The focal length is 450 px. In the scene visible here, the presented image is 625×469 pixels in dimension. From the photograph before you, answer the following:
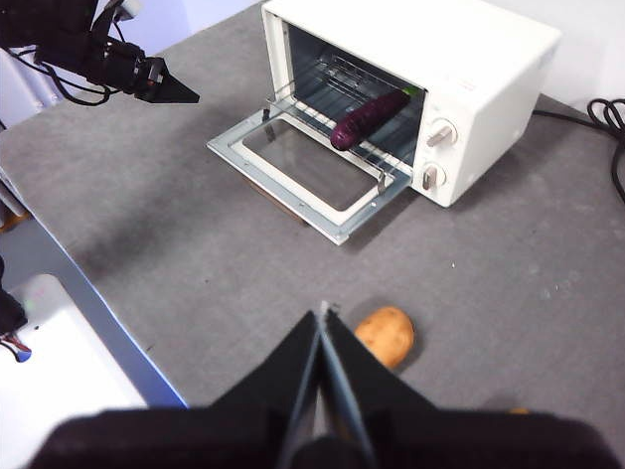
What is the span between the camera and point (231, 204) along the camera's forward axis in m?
0.695

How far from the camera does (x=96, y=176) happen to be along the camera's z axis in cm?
74.1

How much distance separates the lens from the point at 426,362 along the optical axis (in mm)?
537

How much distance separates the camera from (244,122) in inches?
29.23

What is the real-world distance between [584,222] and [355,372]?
0.671 m

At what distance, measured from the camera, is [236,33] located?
38.23 inches

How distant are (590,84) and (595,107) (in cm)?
3.9

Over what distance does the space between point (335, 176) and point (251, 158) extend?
0.135 meters

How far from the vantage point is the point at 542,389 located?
51.1 centimetres

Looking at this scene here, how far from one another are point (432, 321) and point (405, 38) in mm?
364

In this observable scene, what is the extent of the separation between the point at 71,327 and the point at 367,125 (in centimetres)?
47.5

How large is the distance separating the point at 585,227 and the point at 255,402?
2.250 ft

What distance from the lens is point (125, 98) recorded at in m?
0.857

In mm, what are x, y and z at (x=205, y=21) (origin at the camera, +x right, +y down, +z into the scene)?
(-362, -722, 1532)

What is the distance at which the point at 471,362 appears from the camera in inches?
21.00

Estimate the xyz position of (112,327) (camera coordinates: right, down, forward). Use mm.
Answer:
(-259, 121, 589)

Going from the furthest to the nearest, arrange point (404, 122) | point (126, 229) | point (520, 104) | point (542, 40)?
point (404, 122)
point (126, 229)
point (520, 104)
point (542, 40)

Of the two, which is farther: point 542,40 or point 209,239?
point 209,239

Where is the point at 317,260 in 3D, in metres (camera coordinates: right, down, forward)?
(0.007, 0.037, 0.628)

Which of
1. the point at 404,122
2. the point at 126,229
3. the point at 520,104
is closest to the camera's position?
the point at 520,104

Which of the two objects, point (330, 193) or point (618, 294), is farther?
point (330, 193)

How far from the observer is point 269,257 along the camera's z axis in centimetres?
63.5
